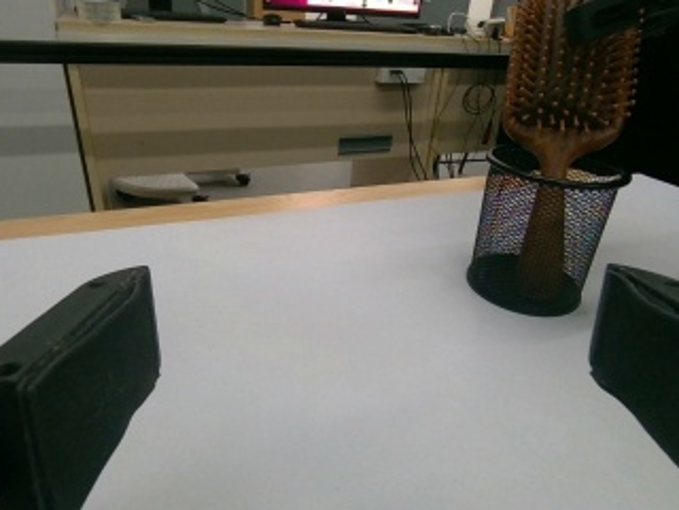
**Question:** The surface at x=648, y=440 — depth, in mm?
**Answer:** about 229 millimetres

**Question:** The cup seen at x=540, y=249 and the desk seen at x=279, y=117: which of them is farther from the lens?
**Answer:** the desk

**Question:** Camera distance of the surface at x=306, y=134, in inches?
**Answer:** about 60.8 inches

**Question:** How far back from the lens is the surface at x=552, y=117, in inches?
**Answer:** about 12.8 inches

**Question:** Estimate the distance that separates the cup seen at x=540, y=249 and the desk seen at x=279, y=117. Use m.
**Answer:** about 1.293 metres

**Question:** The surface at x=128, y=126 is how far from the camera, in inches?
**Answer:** about 51.0 inches

